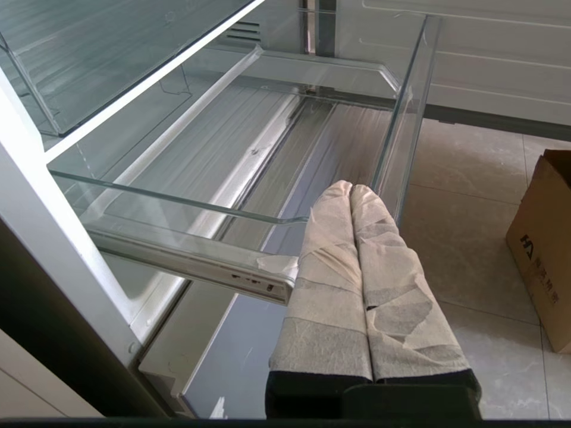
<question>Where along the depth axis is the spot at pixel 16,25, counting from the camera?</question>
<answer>248 millimeters</answer>
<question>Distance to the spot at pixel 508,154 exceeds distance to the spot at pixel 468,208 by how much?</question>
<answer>248 millimeters</answer>
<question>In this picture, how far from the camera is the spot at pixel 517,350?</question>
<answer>1118 millimeters</answer>
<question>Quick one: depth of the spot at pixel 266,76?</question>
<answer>651 millimeters</answer>
